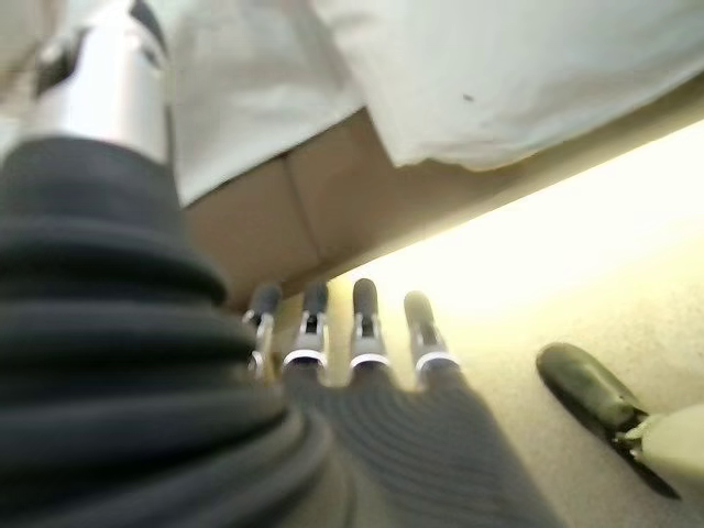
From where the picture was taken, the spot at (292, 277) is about 448 millimetres away.
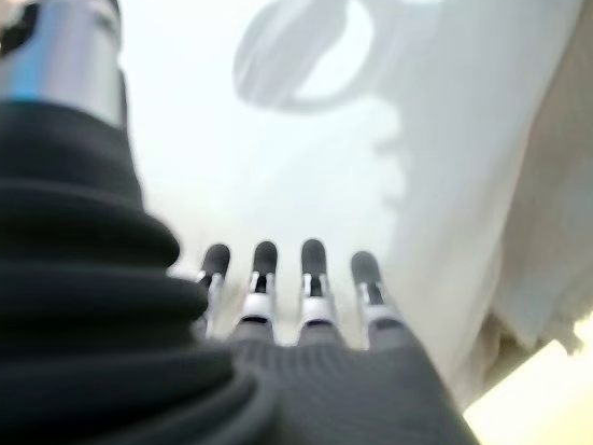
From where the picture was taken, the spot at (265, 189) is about 316 millimetres away.
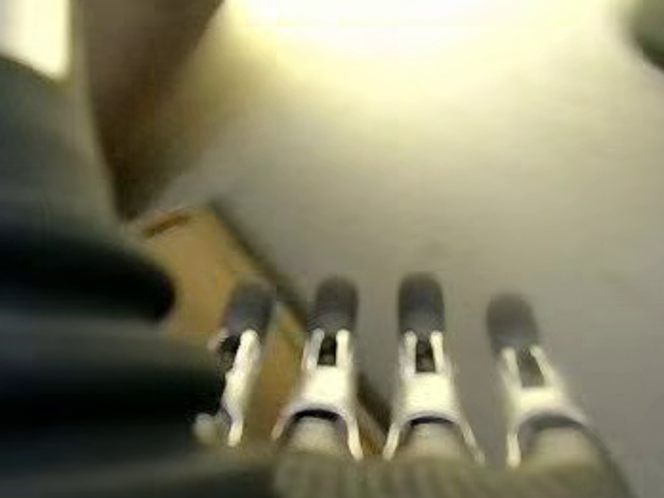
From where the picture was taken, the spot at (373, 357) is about 601 millimetres away.
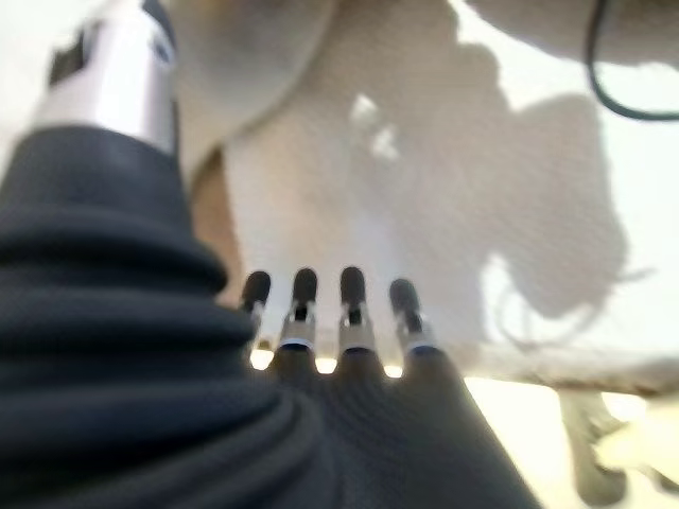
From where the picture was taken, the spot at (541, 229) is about 284 millimetres away.
